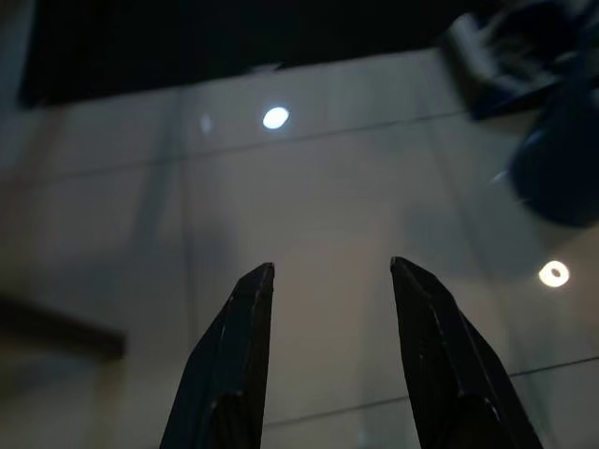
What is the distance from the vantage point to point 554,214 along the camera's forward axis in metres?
0.790

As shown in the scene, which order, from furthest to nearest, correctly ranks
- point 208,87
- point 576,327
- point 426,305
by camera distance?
point 208,87, point 576,327, point 426,305

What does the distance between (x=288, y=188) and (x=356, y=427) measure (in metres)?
0.481

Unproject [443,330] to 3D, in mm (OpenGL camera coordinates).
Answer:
(29, -21, -76)

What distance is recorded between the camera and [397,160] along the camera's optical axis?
85.0 centimetres

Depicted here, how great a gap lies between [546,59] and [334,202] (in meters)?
0.640

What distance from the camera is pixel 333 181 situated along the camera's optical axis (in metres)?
0.833

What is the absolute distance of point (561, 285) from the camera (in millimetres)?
771

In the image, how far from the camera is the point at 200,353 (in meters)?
0.075

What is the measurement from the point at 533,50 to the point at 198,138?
852mm

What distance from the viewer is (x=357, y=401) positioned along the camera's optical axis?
2.143ft

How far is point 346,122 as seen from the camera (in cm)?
89.4

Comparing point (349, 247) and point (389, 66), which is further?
point (389, 66)

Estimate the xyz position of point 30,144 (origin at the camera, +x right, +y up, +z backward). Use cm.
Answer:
(-64.8, 19.2, -90.2)

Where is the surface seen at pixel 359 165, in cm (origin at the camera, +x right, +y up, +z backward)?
(13.2, 13.2, -84.6)

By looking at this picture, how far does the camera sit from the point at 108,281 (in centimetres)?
78.6

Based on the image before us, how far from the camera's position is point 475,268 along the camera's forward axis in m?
0.773

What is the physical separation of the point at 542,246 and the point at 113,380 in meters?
0.908

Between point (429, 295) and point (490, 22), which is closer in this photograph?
point (429, 295)

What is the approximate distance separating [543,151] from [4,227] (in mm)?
1156

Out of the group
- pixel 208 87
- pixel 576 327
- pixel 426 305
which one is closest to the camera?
pixel 426 305

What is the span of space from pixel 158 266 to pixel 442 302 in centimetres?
77.8

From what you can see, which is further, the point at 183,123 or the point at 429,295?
the point at 183,123
